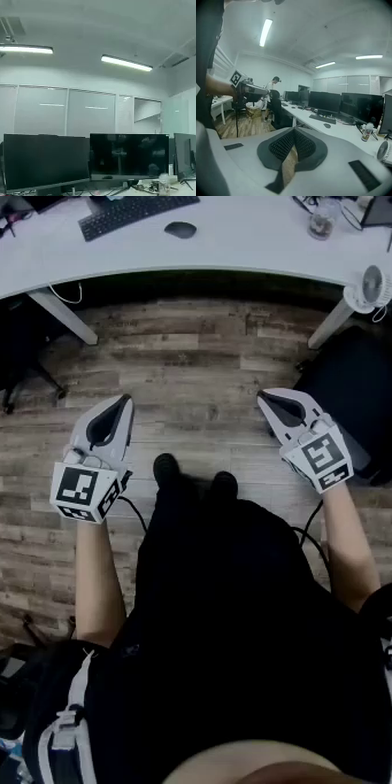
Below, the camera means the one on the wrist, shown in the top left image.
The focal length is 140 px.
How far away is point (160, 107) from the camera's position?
4024 mm

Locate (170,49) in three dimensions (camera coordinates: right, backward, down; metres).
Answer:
(1.690, -3.306, -1.327)

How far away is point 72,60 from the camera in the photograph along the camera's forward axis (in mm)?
3950

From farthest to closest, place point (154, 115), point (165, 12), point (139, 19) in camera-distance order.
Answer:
point (154, 115) > point (139, 19) > point (165, 12)

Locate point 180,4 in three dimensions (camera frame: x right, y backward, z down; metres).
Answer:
(1.321, -2.266, -1.885)

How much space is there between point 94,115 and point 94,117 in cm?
4.6

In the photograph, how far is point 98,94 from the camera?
383.3 centimetres

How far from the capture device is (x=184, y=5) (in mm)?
2245

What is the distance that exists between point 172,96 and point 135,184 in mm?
3638

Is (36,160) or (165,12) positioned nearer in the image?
(36,160)

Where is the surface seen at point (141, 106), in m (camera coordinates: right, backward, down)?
(1.185, -3.932, 0.214)

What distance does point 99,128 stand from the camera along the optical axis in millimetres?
3610

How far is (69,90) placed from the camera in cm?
376.8

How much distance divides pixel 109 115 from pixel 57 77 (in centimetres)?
158.3

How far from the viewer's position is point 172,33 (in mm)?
3026

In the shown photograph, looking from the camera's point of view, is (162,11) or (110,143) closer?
(110,143)

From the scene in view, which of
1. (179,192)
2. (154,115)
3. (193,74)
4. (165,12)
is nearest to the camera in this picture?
(179,192)

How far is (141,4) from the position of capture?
259.0 centimetres

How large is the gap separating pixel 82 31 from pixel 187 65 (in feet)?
9.552

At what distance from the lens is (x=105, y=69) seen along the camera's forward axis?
13.172ft

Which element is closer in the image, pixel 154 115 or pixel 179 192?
pixel 179 192

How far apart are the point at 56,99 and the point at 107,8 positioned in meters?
2.248

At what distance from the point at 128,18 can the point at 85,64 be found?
61.20 inches
